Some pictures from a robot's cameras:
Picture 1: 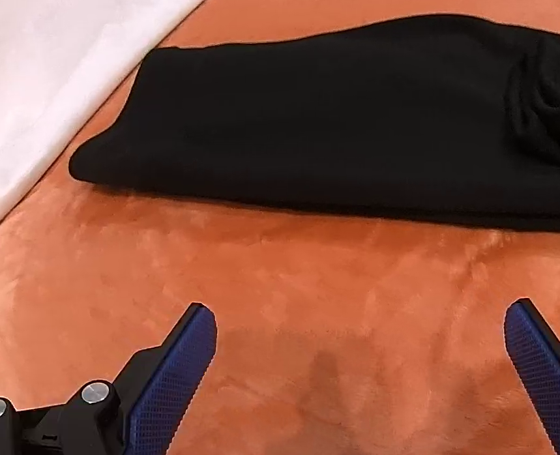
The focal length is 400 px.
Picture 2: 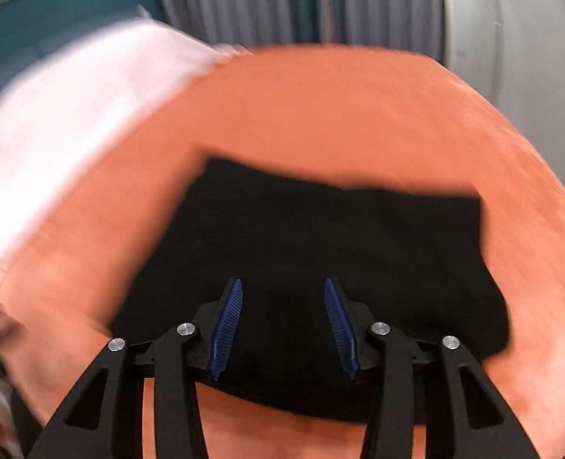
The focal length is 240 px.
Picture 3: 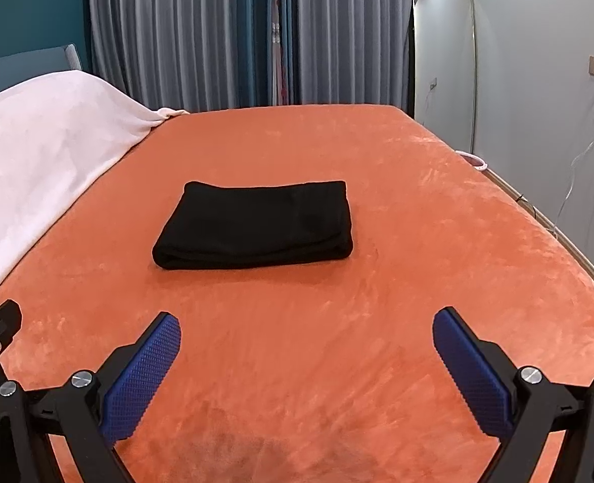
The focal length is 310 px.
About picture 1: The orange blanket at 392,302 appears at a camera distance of 17.4 centimetres.
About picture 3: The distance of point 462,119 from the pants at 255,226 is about 213.0 centimetres.
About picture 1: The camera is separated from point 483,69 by 24.0 centimetres.
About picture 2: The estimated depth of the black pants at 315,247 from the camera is 25.5 centimetres.
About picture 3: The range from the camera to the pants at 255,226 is 48.9 centimetres.
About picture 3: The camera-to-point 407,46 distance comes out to 166.9 centimetres.
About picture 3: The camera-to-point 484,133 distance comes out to 173.4 centimetres.
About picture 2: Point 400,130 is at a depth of 39.6 centimetres.
